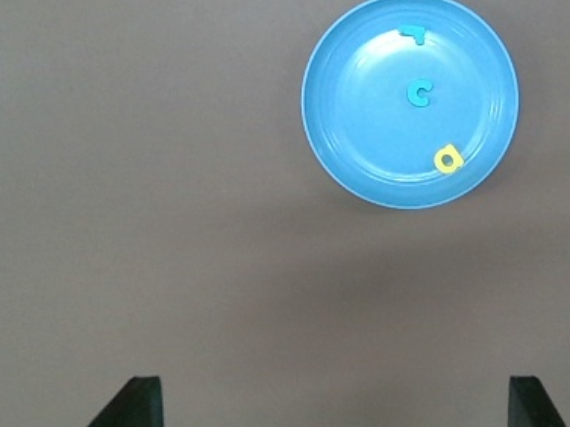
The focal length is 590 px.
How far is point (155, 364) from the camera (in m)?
0.613
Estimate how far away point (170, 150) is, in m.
0.571
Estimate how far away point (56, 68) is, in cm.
55.9
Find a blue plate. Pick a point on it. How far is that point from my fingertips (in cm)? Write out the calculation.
Where the fingertips would meet: pixel (337, 388), depth ≈ 16.4 cm
Blue plate: pixel (363, 123), depth ≈ 55.6 cm
Forward = object depth - fingertip depth = 55.6 - 16.4 = 39.2 cm
Right of the fingertips ≈ -0.1 cm
Down from the fingertips ≈ -10.3 cm
Total distance = √(forward² + right² + down²) = √(39.2² + (-0.1)² + (-10.3)²) = 40.5 cm
